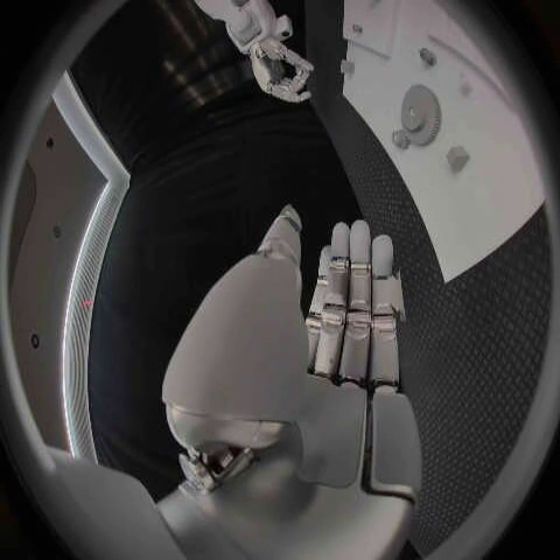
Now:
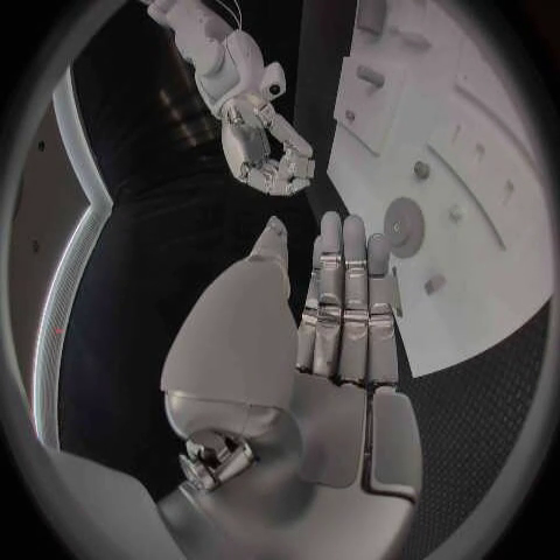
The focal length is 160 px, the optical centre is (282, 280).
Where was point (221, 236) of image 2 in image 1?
[239, 183]
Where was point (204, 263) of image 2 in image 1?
[224, 210]
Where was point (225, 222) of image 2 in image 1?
[242, 170]
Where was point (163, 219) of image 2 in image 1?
[180, 180]
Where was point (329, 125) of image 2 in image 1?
[339, 48]
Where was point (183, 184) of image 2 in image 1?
[197, 144]
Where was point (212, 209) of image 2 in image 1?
[228, 161]
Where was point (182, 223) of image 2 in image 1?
[199, 179]
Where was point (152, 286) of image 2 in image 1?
[173, 241]
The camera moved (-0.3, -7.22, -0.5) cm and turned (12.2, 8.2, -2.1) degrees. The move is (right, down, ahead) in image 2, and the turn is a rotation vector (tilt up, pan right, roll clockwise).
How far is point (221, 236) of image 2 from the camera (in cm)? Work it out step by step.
Match in image 1: (239, 183)
Lens distortion: too large to triangulate
Estimated depth ≈ 92.9 cm
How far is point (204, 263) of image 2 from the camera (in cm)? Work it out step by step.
Match in image 1: (224, 210)
Lens distortion: too large to triangulate
Estimated depth ≈ 83.5 cm
